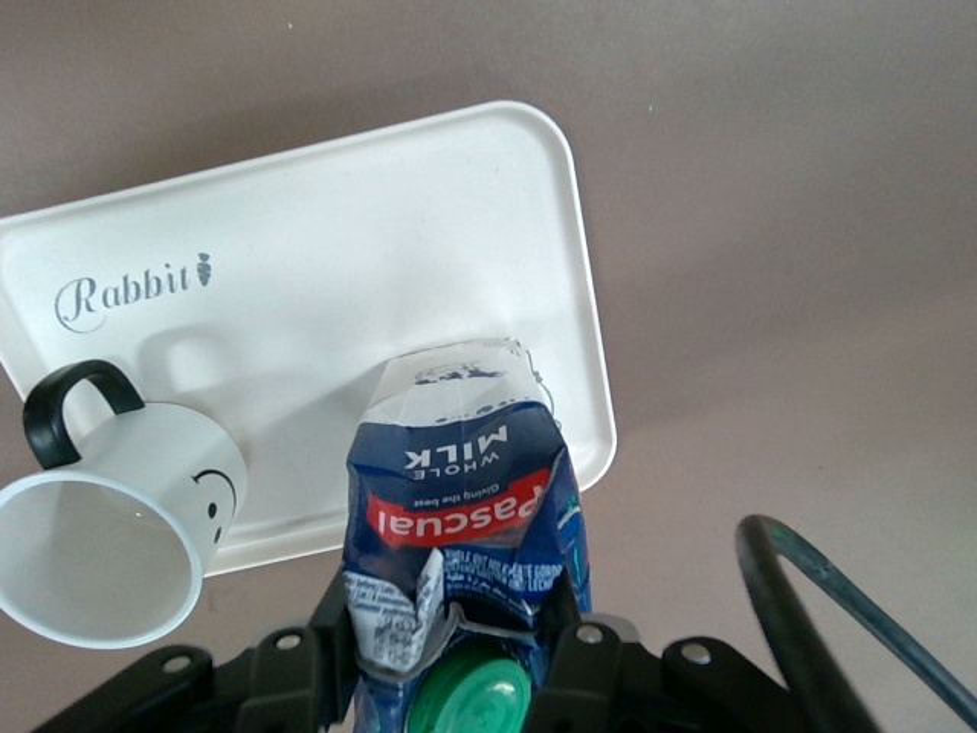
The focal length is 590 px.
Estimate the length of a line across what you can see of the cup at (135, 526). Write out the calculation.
True span ≈ 8.2 cm
Endpoints: (28, 476), (207, 560)
Span in pixels = √((207 - 28)² + (560 - 476)²) = 198 px
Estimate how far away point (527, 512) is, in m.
0.161
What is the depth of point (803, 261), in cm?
32.5
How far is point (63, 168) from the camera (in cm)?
28.2
